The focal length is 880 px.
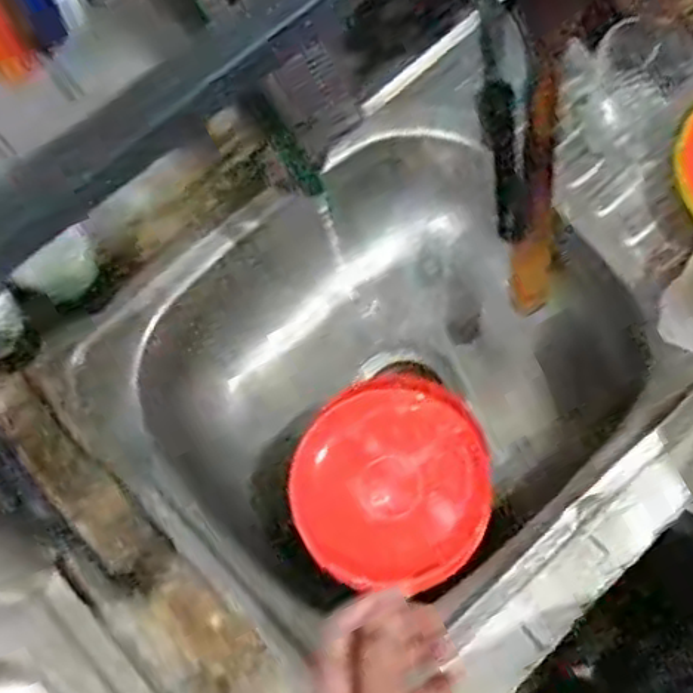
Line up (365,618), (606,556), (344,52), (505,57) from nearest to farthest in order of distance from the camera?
(365,618)
(606,556)
(344,52)
(505,57)

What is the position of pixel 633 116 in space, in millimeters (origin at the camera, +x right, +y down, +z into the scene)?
(240, -191, 728)

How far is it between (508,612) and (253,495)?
26.0 cm

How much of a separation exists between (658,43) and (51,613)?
653mm

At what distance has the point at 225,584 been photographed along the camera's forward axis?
0.68 m

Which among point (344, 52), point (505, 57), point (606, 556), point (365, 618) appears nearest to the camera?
point (365, 618)

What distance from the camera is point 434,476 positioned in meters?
0.70

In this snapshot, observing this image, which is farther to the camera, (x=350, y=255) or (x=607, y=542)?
(x=350, y=255)

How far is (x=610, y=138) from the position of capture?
736 millimetres

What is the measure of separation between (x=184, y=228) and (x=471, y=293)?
10.74 inches

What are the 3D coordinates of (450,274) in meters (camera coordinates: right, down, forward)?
(0.104, -0.069, 0.864)

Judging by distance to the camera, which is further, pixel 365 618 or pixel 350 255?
pixel 350 255

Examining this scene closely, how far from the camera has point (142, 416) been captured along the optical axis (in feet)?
2.43

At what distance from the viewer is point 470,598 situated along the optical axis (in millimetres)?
679

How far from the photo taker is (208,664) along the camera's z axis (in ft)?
2.24

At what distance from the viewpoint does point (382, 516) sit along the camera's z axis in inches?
27.39

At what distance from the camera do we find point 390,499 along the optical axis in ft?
2.29

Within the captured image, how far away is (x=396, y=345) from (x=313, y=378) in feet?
0.28

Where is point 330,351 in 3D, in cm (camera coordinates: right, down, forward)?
(-1.3, 0.6, 83.8)

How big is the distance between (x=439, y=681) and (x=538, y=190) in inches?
17.44

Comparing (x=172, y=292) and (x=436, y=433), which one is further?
(x=172, y=292)

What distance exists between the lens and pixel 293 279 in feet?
2.72
